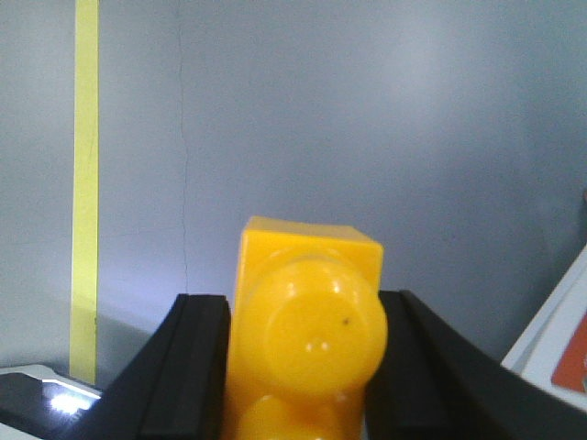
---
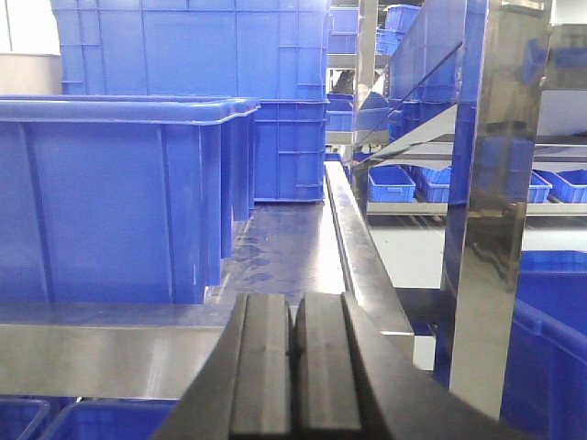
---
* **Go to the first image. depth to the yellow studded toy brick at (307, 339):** 94 millimetres.
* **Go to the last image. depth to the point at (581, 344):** 366 millimetres.
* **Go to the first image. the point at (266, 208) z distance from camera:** 1131 millimetres.
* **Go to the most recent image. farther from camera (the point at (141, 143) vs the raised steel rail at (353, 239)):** The raised steel rail at (353, 239).
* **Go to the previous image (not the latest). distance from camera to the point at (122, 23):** 1182 millimetres.
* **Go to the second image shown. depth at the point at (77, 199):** 350 millimetres.
